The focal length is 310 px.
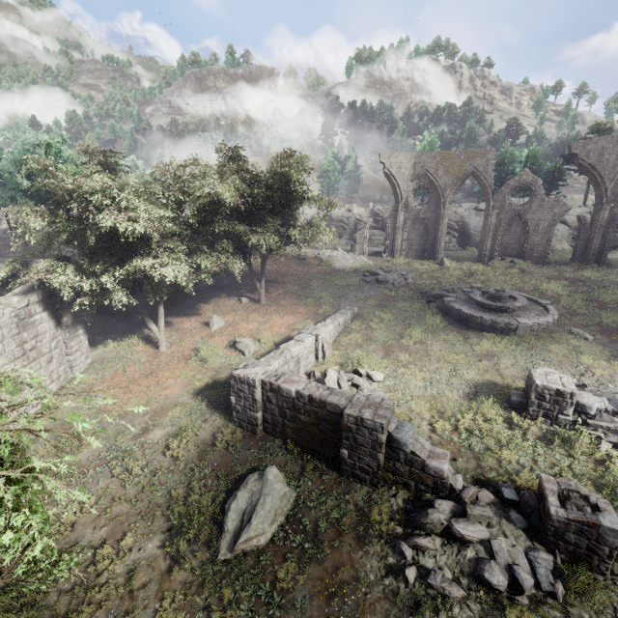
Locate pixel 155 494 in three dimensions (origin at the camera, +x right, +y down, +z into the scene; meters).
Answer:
(-4.90, 5.95, 9.88)

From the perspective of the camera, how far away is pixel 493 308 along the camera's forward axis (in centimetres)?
1822

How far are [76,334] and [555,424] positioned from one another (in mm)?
21248

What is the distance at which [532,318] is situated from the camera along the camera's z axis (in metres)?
17.6

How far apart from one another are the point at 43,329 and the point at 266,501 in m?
12.5

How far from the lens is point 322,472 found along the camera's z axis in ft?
34.0

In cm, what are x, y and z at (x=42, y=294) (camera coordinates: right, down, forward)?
(-1177, -62, 1362)

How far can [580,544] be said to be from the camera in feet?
23.8

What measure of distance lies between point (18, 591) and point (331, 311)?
678 inches

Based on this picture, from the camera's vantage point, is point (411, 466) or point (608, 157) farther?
point (608, 157)

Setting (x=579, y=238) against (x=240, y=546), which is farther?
(x=579, y=238)

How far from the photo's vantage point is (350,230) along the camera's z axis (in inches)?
1875

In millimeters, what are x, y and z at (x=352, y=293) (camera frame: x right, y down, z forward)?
(3335, -1209, 23453)

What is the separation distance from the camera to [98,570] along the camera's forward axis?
26.2 feet

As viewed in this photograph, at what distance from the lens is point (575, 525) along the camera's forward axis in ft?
23.7

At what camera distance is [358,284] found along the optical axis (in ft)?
81.4

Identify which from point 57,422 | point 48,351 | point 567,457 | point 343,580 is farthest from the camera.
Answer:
point 48,351

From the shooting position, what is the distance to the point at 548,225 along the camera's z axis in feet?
86.3

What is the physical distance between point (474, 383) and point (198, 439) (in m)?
11.8

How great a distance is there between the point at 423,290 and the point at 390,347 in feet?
27.8

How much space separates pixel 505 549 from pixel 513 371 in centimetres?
894

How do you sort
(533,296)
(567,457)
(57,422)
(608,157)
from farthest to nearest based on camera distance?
(608,157)
(533,296)
(57,422)
(567,457)

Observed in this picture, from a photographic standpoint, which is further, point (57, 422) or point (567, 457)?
point (57, 422)
